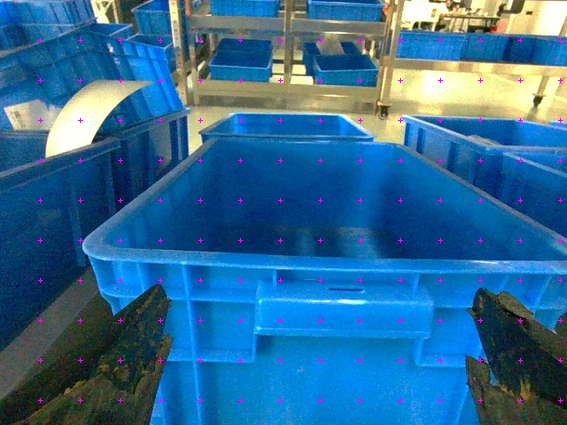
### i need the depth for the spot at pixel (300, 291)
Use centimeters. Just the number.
20.3

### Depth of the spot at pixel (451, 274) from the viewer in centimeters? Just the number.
20.7

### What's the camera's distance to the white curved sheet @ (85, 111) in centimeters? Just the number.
52.3

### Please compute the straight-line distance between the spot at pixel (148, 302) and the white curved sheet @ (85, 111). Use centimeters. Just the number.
54.3

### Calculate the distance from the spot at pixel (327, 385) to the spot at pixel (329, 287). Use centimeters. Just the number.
8.3

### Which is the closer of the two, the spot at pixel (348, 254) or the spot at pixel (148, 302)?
spot at pixel (148, 302)

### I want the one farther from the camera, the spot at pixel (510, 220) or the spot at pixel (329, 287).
spot at pixel (510, 220)

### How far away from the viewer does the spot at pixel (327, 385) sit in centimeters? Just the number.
24.2

